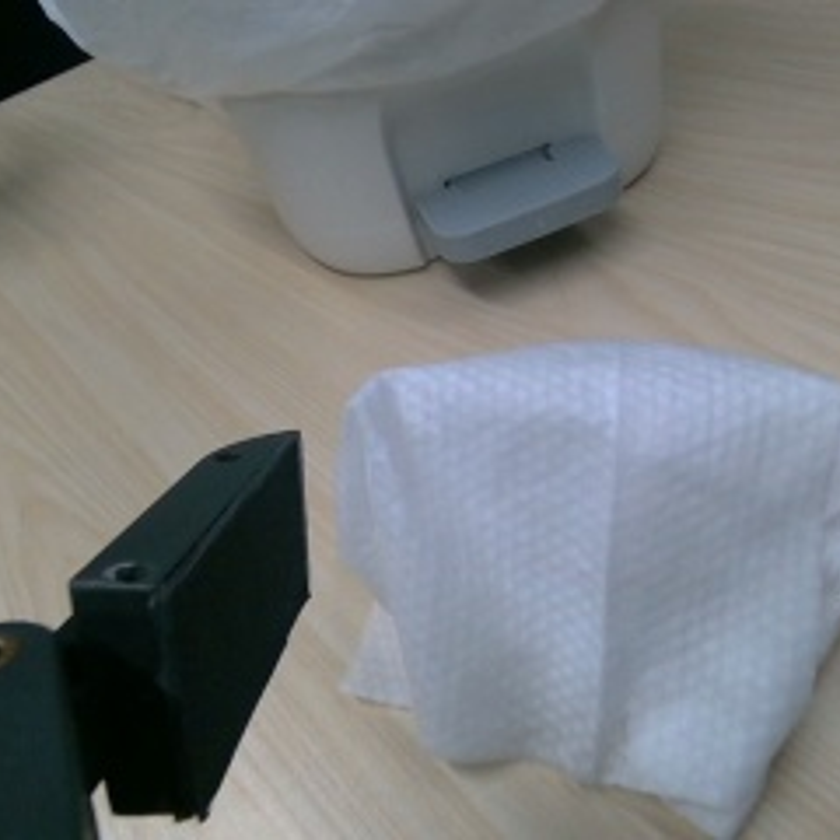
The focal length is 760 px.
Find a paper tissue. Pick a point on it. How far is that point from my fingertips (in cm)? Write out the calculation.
Where the fingertips would meet: pixel (562, 479), depth ≈ 11.2 cm
Paper tissue: pixel (600, 491), depth ≈ 14.6 cm
Forward = object depth - fingertip depth = 14.6 - 11.2 = 3.4 cm
Right of the fingertips ≈ 1.0 cm
Down from the fingertips ≈ 0.5 cm
Distance = √(forward² + right² + down²) = √(3.4² + 1.0² + 0.5²) = 3.6 cm
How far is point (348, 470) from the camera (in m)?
0.149
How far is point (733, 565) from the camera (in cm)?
14.6
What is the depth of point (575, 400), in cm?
14.8
